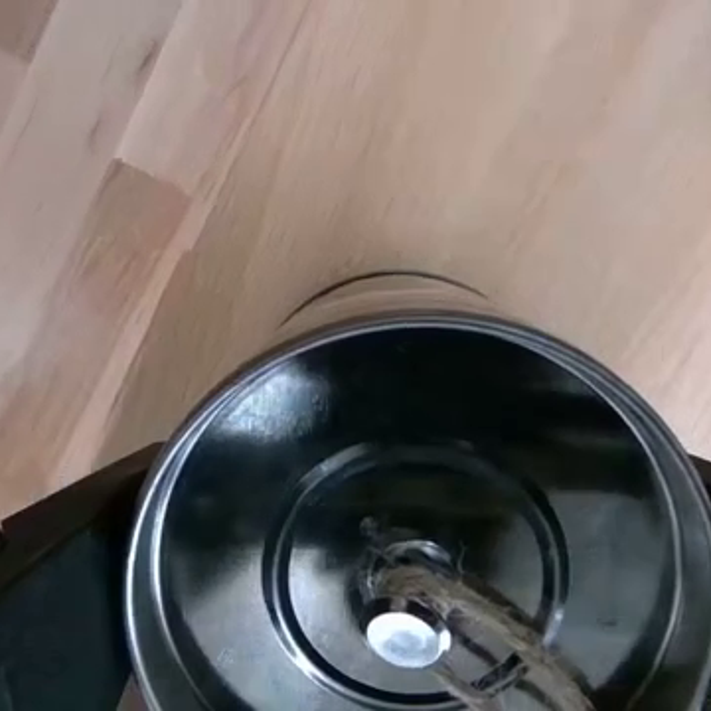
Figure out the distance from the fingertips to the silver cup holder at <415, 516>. I'd put it at 2.3 cm.
